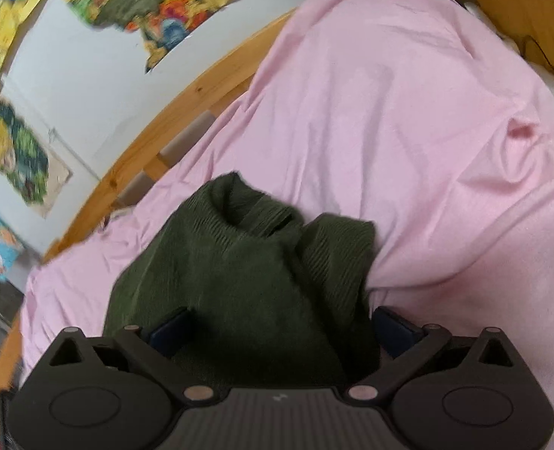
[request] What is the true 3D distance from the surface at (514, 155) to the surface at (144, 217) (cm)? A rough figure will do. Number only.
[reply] 58
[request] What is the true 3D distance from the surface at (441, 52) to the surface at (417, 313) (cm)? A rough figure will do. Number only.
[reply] 18
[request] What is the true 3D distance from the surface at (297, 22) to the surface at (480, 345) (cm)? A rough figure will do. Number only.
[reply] 42
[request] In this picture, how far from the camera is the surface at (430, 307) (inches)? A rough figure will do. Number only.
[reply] 5
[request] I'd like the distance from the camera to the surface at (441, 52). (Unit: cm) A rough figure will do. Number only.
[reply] 15
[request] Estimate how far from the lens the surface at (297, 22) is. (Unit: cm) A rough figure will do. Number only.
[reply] 33
